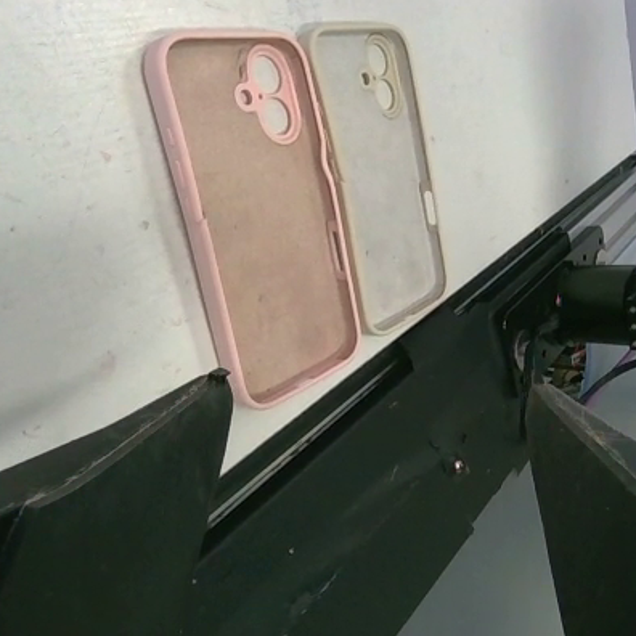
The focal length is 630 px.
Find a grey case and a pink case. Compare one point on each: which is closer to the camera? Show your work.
Grey case: pixel (381, 171), depth: about 33.4 cm
Pink case: pixel (256, 219), depth: about 27.0 cm
Comparison: 27.0 < 33.4
Closer to the camera: pink case
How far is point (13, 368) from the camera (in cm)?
19.9
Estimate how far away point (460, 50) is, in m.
0.391
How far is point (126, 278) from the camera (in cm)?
22.7
